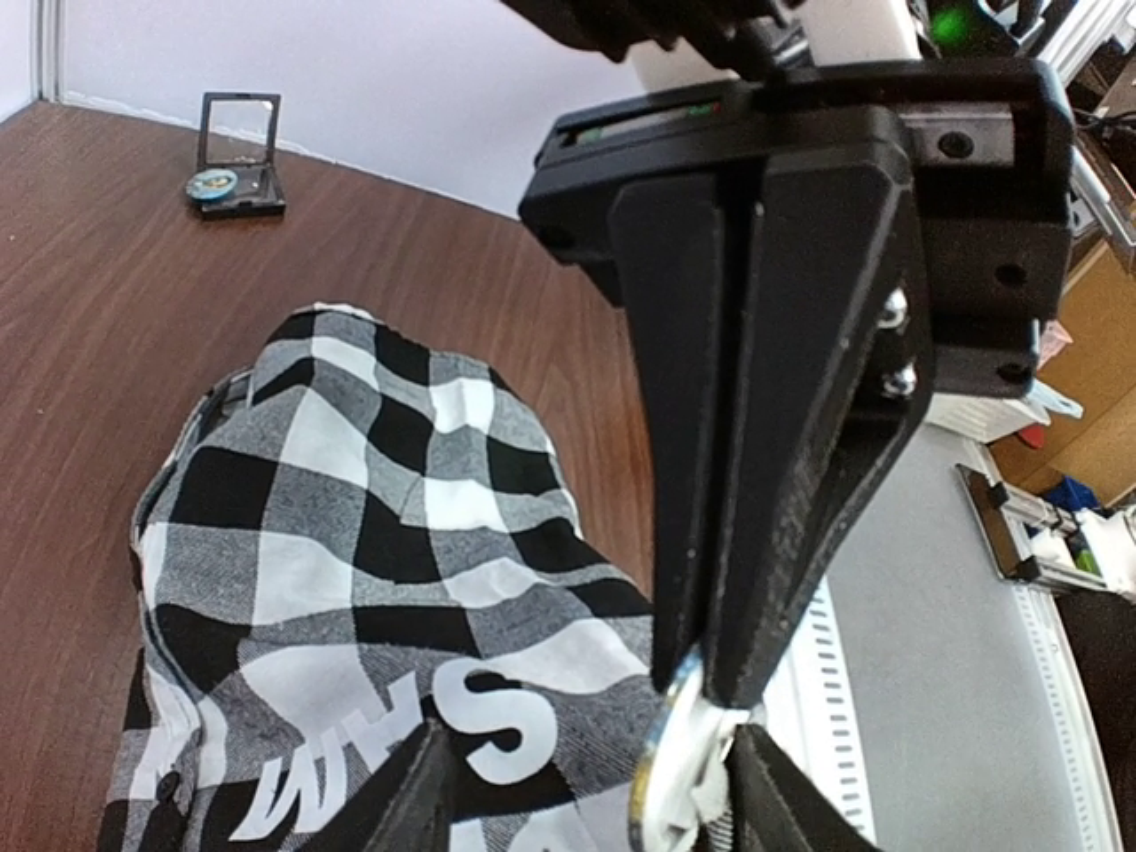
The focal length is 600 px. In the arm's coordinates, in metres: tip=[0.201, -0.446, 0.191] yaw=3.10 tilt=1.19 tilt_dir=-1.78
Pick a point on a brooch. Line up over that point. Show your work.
Brooch: at (680, 773)
Spot straight below the gripper: (589, 755)
Gap right in the image ≈ 0.006 m
Gap up in the image ≈ -0.007 m
Image right, in the arm's axes = (cos(yaw), sin(yaw)) = (cos(3.10), sin(3.10)) = (-0.999, 0.042)
Image up, in the arm's axes = (-sin(yaw), cos(yaw)) = (-0.042, -0.999)
Move = gap right × image right + gap up × image up = 0.006 × (-0.999, 0.042) + (-0.007) × (-0.042, -0.999) = (-0.006, 0.007) m
New position = tip + move = (0.201, -0.446) + (-0.006, 0.007) = (0.195, -0.439) m
Length of the move = √((-0.006)² + 0.007²) = 0.009 m
Lined up to begin with (within 0.02 m)? 0.009 < 0.02, so yes
